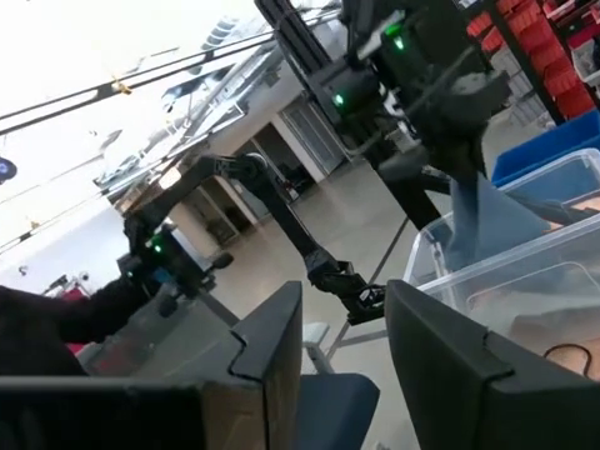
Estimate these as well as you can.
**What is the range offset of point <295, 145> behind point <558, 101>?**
3.42m, approximately.

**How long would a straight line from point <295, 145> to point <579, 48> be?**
Roughly 4.18m.

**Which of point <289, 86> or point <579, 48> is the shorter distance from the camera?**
Point <579, 48> is closer.

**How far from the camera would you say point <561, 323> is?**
Maybe 0.46m.

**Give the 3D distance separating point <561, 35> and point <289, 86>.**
4.08m or so.

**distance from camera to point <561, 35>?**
The camera is 1.96m from point <561, 35>.

